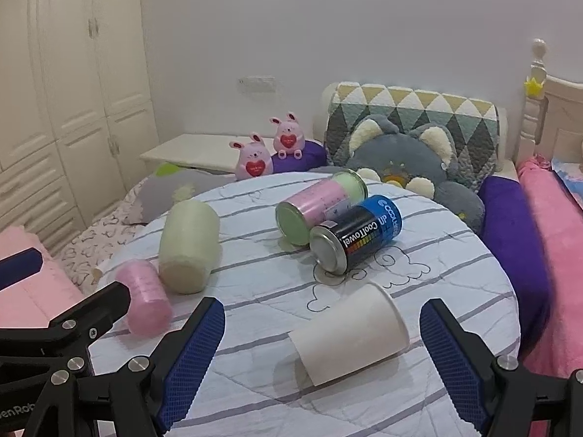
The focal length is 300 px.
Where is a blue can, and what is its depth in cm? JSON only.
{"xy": [341, 243], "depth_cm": 33.0}
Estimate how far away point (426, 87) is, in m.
1.10
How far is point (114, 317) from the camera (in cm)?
12.0
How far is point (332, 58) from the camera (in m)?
1.20
